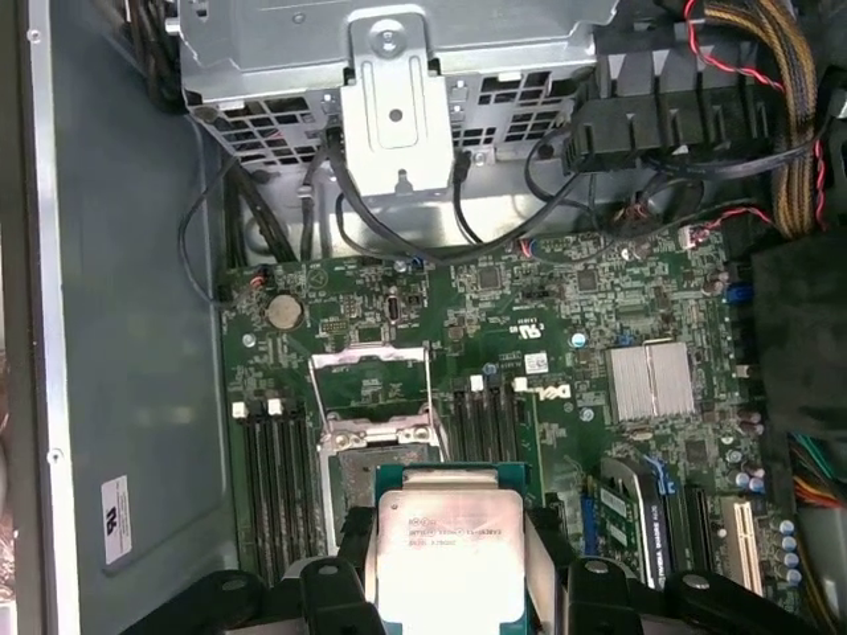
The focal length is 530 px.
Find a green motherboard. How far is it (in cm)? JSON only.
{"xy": [534, 357], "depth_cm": 30.9}
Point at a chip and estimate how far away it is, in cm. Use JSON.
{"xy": [490, 274], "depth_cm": 31.3}
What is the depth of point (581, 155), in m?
0.24
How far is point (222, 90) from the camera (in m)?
0.24
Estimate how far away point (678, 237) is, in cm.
31.3
